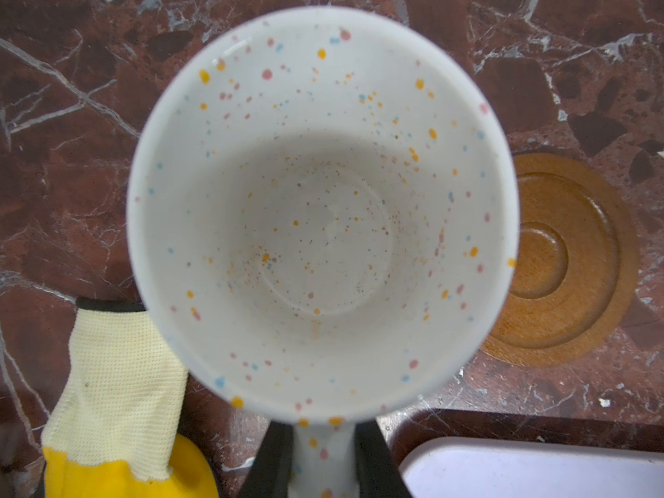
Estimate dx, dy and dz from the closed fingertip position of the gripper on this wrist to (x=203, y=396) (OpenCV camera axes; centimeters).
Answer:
(-7.7, 3.5, 7.6)

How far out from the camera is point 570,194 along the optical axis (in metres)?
0.157

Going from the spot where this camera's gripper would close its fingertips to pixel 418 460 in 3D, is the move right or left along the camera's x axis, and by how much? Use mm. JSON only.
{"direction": "right", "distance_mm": 52}

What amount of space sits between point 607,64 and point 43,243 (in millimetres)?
349

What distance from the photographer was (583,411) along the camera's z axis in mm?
170

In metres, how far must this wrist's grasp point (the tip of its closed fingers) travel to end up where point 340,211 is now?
0.080

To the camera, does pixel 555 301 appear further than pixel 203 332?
Yes

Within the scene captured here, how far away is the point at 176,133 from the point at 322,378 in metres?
0.070

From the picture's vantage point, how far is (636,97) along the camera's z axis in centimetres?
16.4

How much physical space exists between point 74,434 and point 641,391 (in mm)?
314

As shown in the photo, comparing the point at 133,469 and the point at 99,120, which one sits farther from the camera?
the point at 99,120

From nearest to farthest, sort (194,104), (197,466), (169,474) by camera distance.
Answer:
(194,104)
(169,474)
(197,466)

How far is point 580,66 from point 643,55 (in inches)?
1.38

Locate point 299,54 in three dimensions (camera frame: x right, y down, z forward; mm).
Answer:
(-9, -48, 73)

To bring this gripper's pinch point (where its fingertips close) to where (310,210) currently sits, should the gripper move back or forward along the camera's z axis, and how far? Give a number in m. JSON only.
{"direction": "forward", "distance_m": 0.043}

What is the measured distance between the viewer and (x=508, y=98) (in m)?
0.164

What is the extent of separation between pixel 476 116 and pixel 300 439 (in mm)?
84

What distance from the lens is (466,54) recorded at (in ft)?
0.537

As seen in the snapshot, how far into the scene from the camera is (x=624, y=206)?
155 millimetres

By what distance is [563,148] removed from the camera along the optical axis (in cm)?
16.5

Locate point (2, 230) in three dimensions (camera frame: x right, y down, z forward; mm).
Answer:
(-204, -11, 168)

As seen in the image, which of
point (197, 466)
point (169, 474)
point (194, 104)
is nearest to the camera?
point (194, 104)

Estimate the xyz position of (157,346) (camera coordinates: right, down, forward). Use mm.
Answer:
(-92, 48, 146)

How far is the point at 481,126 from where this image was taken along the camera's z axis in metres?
0.066

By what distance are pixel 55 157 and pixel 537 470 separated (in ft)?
1.110

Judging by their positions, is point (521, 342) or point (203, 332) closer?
point (203, 332)

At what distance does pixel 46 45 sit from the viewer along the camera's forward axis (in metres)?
0.165
